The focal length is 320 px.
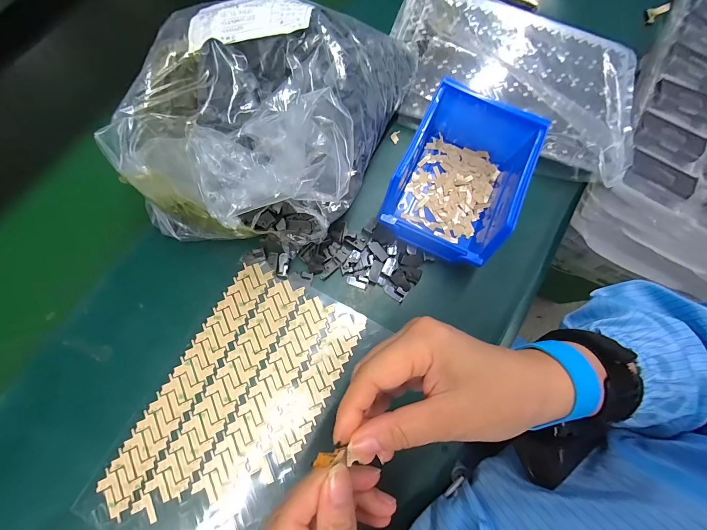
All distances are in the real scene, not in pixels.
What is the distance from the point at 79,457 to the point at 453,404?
1.027 ft

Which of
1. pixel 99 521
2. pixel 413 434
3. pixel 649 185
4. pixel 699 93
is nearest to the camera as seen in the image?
pixel 413 434

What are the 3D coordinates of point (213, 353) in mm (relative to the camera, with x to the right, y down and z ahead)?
(-127, 80, 295)

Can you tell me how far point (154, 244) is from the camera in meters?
0.312

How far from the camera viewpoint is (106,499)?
26.3cm

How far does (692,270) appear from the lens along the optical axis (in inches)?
15.10

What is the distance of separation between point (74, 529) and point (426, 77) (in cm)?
53.1

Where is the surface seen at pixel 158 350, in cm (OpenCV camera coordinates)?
(-17.9, 7.9, 29.8)

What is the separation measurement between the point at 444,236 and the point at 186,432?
0.974 ft

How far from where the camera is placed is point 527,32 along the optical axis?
38.4 cm

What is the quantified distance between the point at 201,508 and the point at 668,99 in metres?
0.652

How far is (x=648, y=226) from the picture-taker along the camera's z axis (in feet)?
1.209

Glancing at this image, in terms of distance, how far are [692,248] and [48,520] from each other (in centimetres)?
67.5

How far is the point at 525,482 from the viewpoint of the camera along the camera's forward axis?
21.8 cm

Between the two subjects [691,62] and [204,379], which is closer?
[204,379]

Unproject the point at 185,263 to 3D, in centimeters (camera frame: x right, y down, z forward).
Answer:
(-16.4, -0.1, 31.8)

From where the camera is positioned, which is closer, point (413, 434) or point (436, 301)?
point (413, 434)

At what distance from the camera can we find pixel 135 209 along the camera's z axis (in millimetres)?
308

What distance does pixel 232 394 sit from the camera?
288 millimetres

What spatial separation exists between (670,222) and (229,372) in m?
0.493

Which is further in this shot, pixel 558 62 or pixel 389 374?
pixel 558 62

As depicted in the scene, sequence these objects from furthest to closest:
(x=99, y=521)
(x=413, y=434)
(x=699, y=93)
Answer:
(x=699, y=93) > (x=99, y=521) > (x=413, y=434)

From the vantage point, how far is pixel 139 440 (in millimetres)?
274
